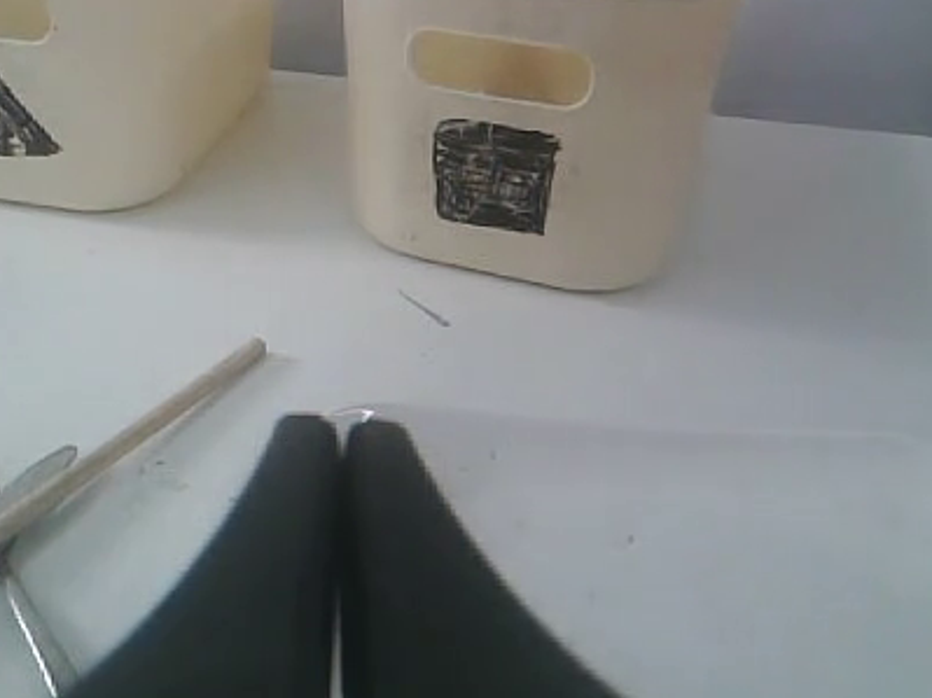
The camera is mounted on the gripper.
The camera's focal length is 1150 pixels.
A hand reaching in from which edge of the photo is more likely to knock the large white plate at pixel <828, 608>, right or left?
A. right
B. left

A. right

If this photo were flipped top-to-bottom, on which side of centre would the large white plate at pixel <828, 608> be: left or right?
A. right
B. left

A. right

